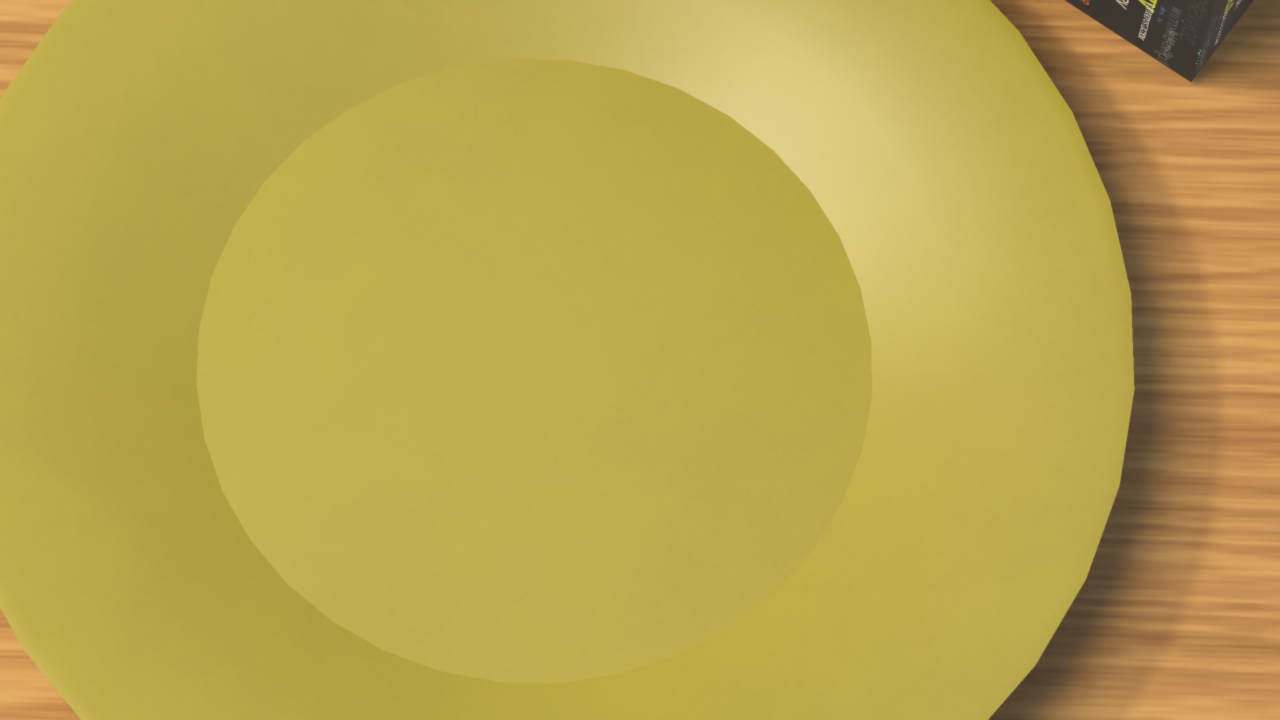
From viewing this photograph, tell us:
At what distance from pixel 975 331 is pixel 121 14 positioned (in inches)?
6.56

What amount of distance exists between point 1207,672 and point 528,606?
122 millimetres

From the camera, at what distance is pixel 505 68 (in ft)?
2.947

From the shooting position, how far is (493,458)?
0.868 meters

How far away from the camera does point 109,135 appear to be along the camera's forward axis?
0.880 meters

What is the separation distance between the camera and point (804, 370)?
34.52 inches

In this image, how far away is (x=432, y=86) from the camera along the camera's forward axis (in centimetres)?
89.6

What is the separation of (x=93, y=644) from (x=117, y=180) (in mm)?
91

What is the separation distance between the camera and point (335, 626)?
855mm

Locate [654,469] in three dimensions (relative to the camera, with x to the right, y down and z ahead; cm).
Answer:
(0.3, 2.0, 86.9)

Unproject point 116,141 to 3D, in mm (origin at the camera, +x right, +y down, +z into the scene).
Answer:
(-95, -40, 880)

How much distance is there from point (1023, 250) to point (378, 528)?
0.417 feet

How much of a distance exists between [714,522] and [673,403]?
2.4cm

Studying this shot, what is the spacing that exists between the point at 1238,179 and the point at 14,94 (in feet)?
0.742

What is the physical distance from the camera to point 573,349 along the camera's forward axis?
877 mm

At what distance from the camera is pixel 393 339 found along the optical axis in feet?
2.876

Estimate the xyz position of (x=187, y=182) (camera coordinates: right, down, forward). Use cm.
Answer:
(-8.3, -3.2, 88.3)

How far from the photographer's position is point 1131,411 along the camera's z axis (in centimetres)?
88.0
